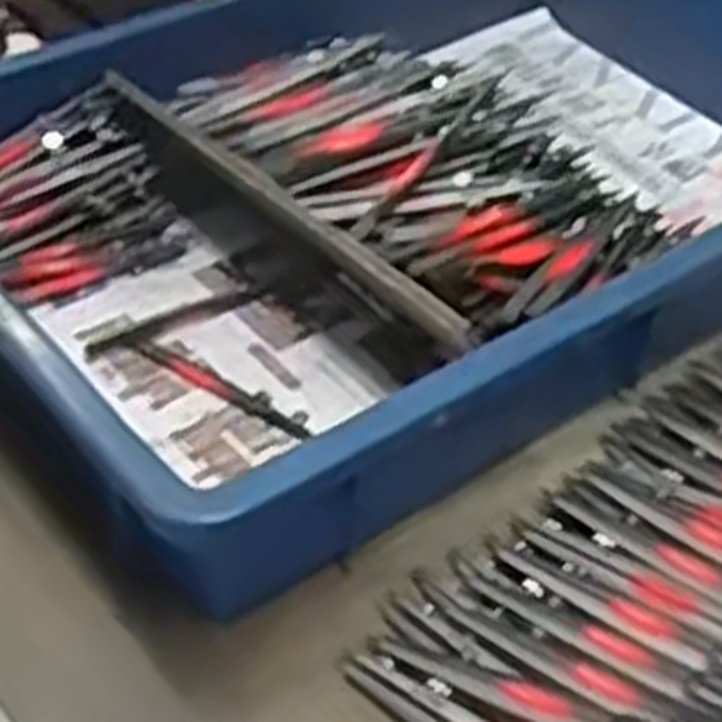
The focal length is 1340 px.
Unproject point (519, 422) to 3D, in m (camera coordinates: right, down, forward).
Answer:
(0.062, 0.024, 0.518)

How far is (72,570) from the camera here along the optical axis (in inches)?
19.76

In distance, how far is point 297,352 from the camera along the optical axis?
1.895 feet

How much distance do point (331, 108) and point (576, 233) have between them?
0.135 meters

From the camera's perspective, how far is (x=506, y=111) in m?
0.599

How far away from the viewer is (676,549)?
0.486m

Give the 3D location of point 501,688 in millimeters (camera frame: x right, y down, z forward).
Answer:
(47, 109, 444)

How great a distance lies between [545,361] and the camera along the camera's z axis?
1.594 ft

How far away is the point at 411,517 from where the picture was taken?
0.508m

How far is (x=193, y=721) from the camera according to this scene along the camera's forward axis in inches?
18.20

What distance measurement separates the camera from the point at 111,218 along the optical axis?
0.622 m

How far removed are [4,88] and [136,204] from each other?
0.252 ft

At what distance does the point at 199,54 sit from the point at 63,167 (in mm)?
93

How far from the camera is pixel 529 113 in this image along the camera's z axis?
0.605 m

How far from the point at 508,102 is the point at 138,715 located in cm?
30.9

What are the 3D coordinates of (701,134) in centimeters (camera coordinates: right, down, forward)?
(18.6, -12.3, 71.7)

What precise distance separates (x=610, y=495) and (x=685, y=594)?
0.058 metres

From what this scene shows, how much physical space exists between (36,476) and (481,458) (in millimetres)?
173

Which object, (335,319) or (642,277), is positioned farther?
(335,319)
